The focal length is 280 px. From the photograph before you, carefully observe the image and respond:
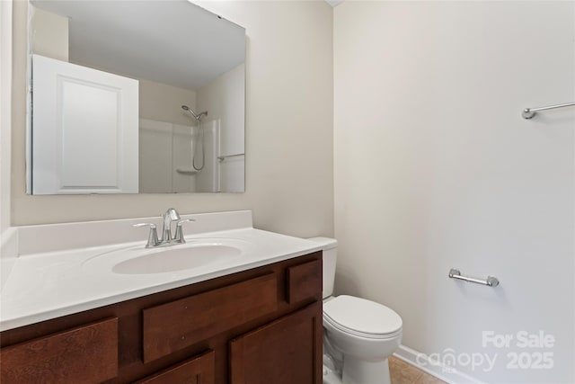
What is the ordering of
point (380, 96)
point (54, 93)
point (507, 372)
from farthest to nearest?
point (380, 96)
point (507, 372)
point (54, 93)

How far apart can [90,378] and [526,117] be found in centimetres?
177

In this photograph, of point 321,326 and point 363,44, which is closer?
point 321,326

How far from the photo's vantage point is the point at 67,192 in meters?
1.01

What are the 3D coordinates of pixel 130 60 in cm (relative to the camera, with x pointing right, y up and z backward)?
(-66, 56, -117)

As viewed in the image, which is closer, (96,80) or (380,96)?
(96,80)

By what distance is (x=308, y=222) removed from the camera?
182 centimetres

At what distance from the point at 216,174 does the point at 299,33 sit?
43.1 inches

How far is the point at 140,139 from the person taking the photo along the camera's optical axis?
1.18m

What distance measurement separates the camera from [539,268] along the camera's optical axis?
1.22 m

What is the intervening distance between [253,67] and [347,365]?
1.65 meters

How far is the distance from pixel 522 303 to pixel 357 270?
2.86 feet

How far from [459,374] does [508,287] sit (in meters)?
0.56

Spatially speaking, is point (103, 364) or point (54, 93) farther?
point (54, 93)

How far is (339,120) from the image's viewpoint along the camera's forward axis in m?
1.99

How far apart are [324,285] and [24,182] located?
1440 mm

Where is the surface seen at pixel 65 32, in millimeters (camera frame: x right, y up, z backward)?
(-827, 592, -1025)

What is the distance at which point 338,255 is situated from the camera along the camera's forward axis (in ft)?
6.60

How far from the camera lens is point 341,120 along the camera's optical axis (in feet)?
6.46

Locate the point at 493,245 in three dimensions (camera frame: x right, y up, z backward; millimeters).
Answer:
(1001, -262, -1338)

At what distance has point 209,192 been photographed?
139 cm

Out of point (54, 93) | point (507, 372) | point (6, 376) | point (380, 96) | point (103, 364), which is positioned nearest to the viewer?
point (6, 376)

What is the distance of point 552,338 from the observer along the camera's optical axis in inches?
47.6
